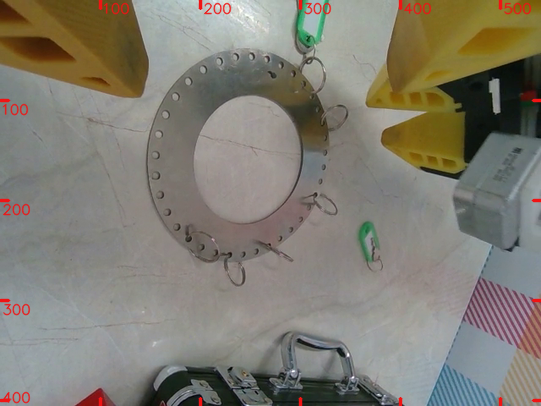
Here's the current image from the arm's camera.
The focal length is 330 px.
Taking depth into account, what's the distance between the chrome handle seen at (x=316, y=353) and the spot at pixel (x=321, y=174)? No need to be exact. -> ~18 centimetres
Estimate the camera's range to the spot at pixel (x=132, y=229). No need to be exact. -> ~19 centimetres
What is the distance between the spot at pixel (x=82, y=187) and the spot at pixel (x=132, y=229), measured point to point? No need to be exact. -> ~3 centimetres
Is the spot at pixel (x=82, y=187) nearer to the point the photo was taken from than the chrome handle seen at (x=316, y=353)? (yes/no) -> yes
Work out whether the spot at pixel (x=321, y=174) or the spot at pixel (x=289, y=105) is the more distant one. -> the spot at pixel (x=321, y=174)
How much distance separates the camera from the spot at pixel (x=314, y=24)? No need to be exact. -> ~22 centimetres
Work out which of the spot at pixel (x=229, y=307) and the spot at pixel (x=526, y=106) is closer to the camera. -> the spot at pixel (x=526, y=106)
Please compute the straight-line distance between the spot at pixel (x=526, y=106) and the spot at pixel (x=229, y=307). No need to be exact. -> ~22 centimetres
